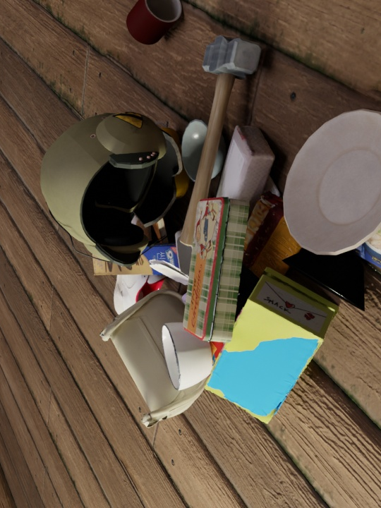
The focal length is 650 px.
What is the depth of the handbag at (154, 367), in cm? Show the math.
Endpoints: (132, 304), (184, 412)
Real size ~ 22.6 cm
Size in the image = sqrt((184 - 132)**2 + (412 - 304)**2) = 120 px
Distance = focal length * real size / size in the image = 650 * 22.6 / 120 = 122.4 cm
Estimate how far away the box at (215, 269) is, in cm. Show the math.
Endpoints: (225, 197), (207, 341)
Real size ~ 21.1 cm
Size in the image = sqrt((225 - 207)**2 + (341 - 197)**2) = 145 px
Distance = focal length * real size / size in the image = 650 * 21.1 / 145 = 94.6 cm
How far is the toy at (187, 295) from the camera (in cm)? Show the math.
Endpoints: (181, 300), (239, 294)
Real size ~ 9.8 cm
Size in the image = sqrt((239 - 181)**2 + (300 - 294)**2) = 58 px
Distance = focal length * real size / size in the image = 650 * 9.8 / 58 = 109.8 cm
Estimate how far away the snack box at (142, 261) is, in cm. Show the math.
Endpoints: (93, 268), (178, 258)
Real size ~ 16.6 cm
Size in the image = sqrt((178 - 93)**2 + (268 - 258)**2) = 86 px
Distance = focal length * real size / size in the image = 650 * 16.6 / 86 = 125.5 cm
